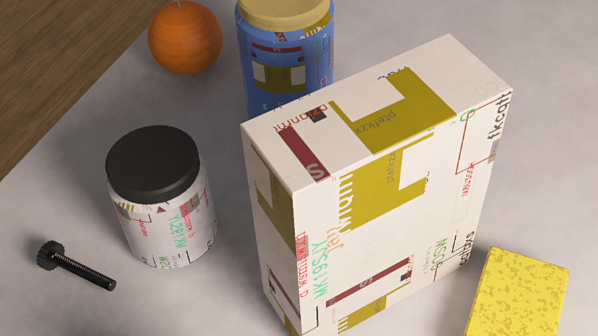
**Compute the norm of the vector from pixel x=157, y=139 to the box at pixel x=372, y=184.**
Approximately 19.6cm.

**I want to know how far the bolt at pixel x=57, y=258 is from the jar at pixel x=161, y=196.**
Somewhere around 12.7cm.

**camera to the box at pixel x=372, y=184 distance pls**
Maybe 43.0cm.

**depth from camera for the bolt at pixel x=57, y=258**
About 58.7cm.

